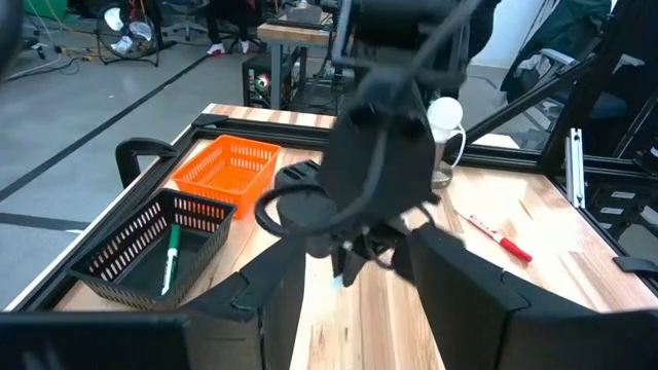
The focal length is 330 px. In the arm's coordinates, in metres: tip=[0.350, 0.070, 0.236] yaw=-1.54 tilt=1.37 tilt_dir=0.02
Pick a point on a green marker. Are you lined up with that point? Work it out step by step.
Green marker: pixel (172, 253)
Where the gripper would land, going straight down: below the image
Error right in the image ≈ -0.202 m
Error up in the image ≈ 0.226 m
Image right, in the arm's axes = (cos(yaw), sin(yaw)) = (cos(-1.54), sin(-1.54)) = (0.031, -1.000)
Image up, in the arm's axes = (-sin(yaw), cos(yaw)) = (1.000, 0.031)
Move = error right × image right + error up × image up = -0.202 × (0.031, -1.000) + 0.226 × (1.000, 0.031) = (0.220, 0.209) m
Target = tip + move = (0.350, 0.070) + (0.220, 0.209) = (0.570, 0.279) m
Distance to move = √(0.220² + 0.209²) = 0.303 m
Lined up (within 0.02 m)? 0.303 ≥ 0.02, so no
